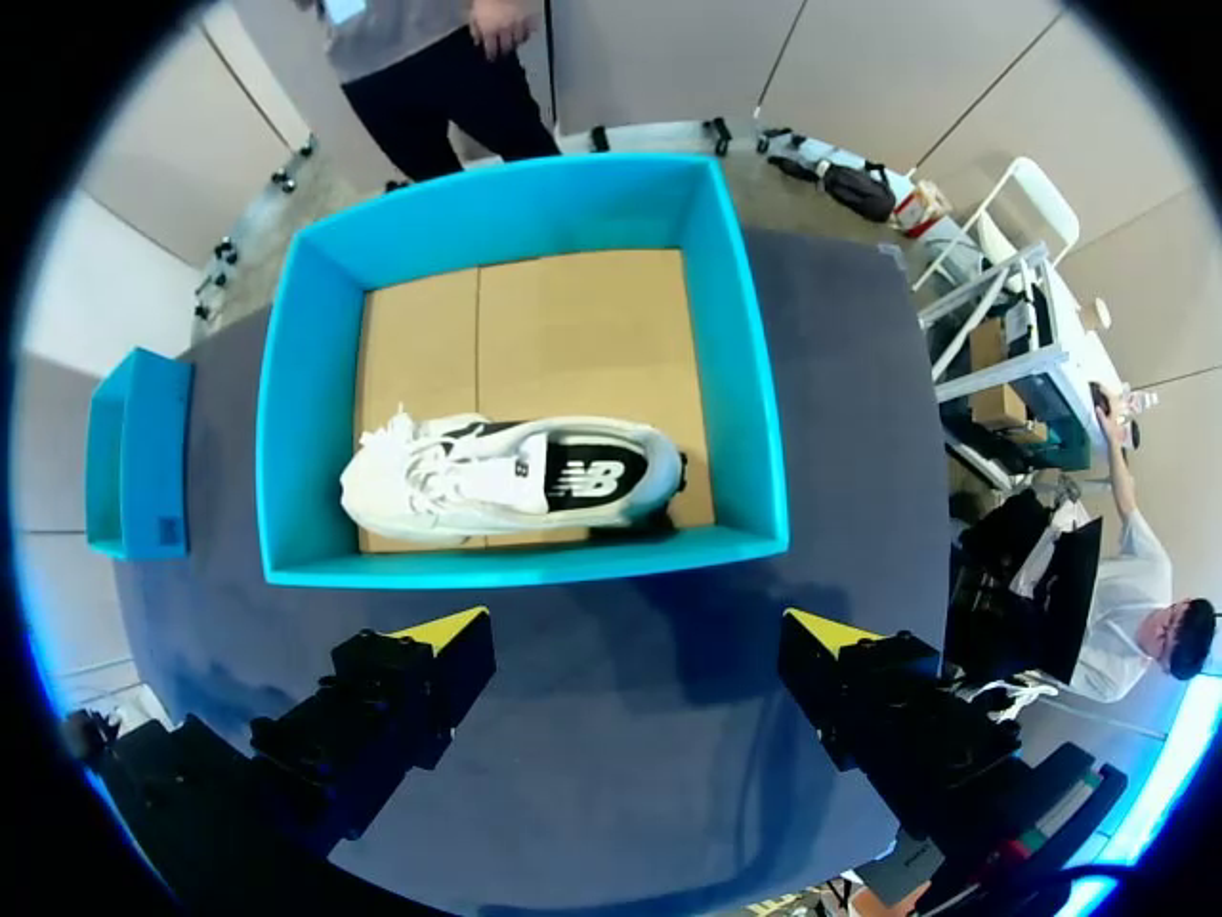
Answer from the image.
How wide is the white shoe at x=506, y=480 where the fingers would close on it?
[1] 2.1 cm
[2] 4.0 cm
[3] 7.6 cm
[4] 1.1 cm
Answer:
3
depth of the white shoe at x=506, y=480
[1] 13.1 cm
[2] 25.1 cm
Answer:
2
